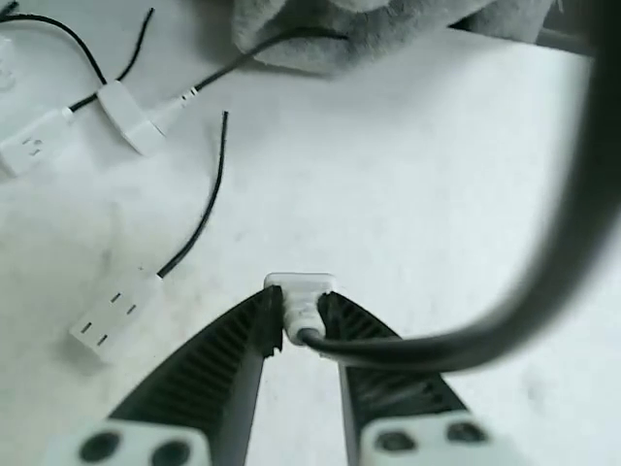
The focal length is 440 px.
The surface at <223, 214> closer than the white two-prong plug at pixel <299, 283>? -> no
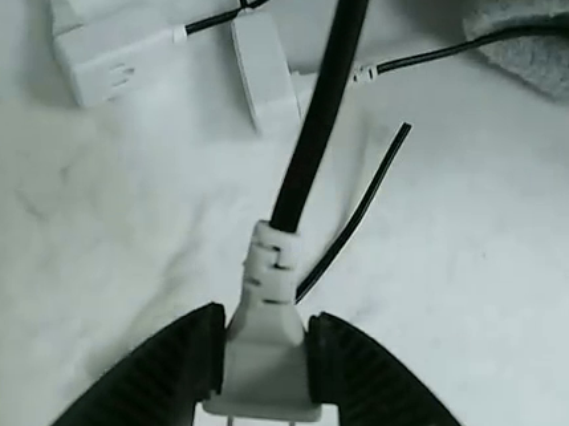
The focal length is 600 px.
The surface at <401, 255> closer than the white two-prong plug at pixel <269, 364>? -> no
